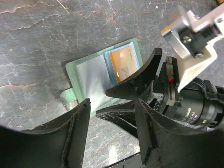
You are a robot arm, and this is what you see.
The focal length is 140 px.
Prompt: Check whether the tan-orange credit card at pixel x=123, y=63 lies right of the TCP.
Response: Yes.

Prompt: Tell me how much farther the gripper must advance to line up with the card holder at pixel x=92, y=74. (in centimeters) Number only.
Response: 8.8

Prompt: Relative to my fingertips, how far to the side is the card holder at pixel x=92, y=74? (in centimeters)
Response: left 3.6

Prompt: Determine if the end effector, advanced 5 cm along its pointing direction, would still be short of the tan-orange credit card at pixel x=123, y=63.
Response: Yes.

